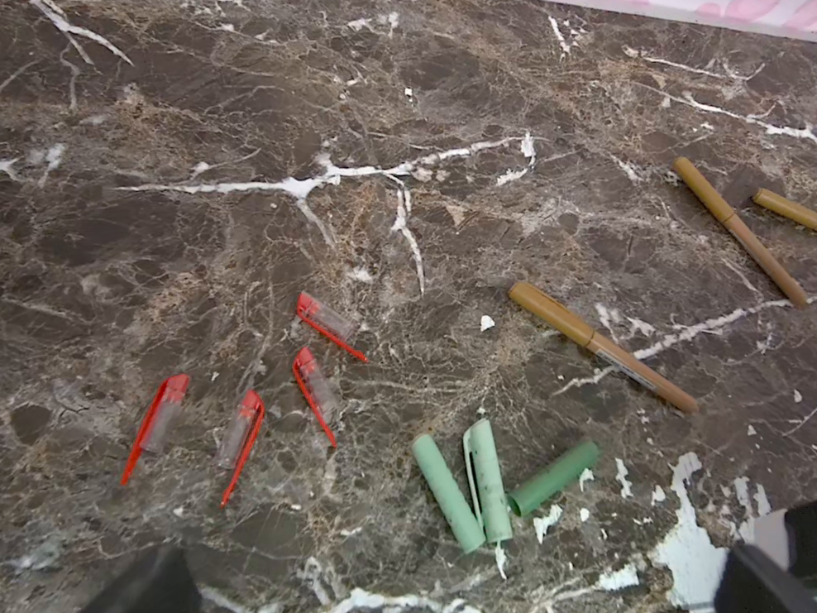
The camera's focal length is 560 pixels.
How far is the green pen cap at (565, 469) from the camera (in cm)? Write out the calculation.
Physical size ≈ 5.9 cm
Endpoints: (512, 509), (597, 446)
Size in the image = √((597 - 512)² + (509 - 446)²) = 106 px
Depth = focal length × physical size / size in the image = 560 × 5.9 / 106 = 31.2 cm
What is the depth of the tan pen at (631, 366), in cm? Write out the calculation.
Physical size ≈ 13.9 cm
Endpoints: (513, 286), (696, 410)
Size in the image = √((696 - 513)² + (410 - 286)²) = 221 px
Depth = focal length × physical size / size in the image = 560 × 13.9 / 221 = 35.2 cm
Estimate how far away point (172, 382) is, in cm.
28.0
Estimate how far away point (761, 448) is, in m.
0.36
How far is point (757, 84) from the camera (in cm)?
53.8
